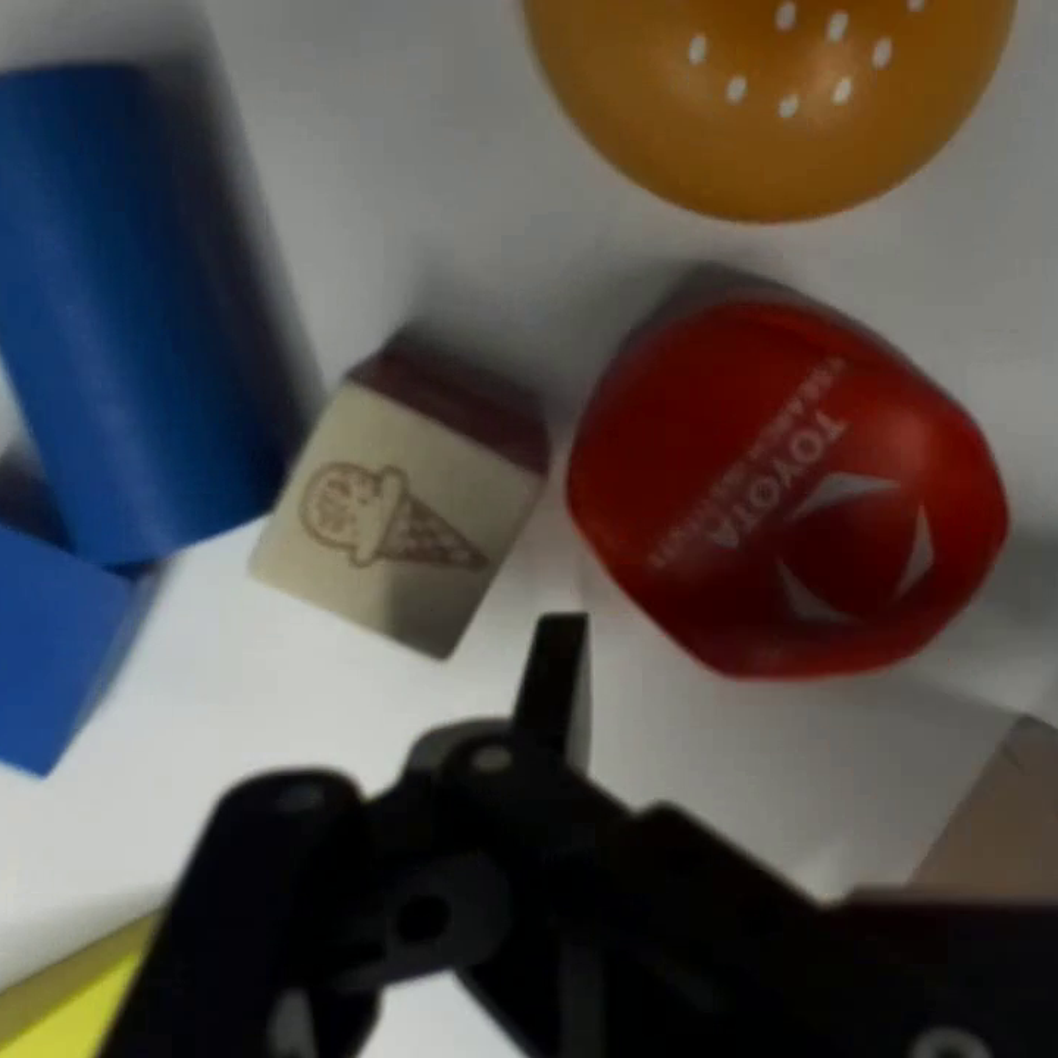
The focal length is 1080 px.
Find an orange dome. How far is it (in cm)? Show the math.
Position in the image: (766, 105)
Edges: (565, 110), (970, 110)
Span in the image = 970 - 565 = 405 px
Actual span ≈ 5.6 cm
Distance = focal length * actual span / span in the image = 1080 * 5.6 / 405 = 14.9 cm
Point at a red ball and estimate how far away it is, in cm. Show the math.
Position in the image: (786, 494)
Edges: (621, 357), (942, 629)
Span in the image = sqrt((942 - 621)^2 + (629 - 357)^2) = 421 px
Actual span ≈ 6.2 cm
Distance = focal length * actual span / span in the image = 1080 * 6.2 / 421 = 15.9 cm
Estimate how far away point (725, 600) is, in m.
0.16
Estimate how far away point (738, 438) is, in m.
0.15
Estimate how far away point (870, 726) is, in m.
0.20
